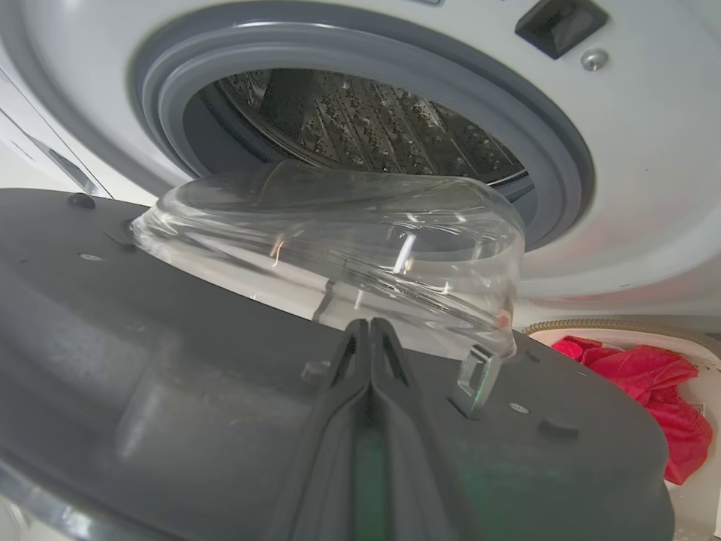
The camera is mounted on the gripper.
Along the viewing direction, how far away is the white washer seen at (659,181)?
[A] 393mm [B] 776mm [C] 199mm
[C] 199mm
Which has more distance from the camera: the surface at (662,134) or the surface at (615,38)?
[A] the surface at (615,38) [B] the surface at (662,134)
[B] the surface at (662,134)
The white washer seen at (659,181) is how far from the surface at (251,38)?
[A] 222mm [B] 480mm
[A] 222mm
